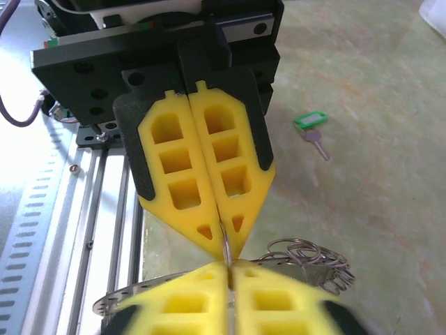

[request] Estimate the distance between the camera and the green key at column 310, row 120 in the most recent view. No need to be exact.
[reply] 35 centimetres
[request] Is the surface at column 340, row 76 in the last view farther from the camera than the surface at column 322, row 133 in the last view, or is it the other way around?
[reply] The surface at column 340, row 76 in the last view
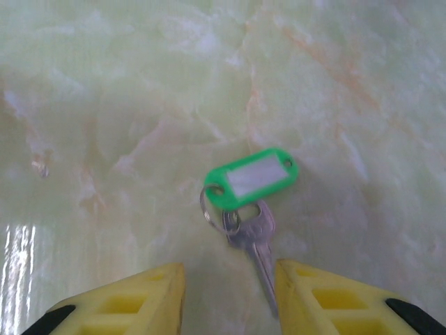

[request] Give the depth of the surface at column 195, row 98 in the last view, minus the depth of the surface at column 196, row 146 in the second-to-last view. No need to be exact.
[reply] 4 centimetres
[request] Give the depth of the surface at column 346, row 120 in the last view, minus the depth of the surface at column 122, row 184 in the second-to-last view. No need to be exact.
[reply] -15 centimetres
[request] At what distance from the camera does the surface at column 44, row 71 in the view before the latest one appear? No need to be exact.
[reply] 10 centimetres
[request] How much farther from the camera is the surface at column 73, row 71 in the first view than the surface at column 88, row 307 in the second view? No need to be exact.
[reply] 4 centimetres
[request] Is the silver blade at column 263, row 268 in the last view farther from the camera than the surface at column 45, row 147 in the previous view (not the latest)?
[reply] No
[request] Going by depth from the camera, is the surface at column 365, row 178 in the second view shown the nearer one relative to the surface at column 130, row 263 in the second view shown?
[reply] No
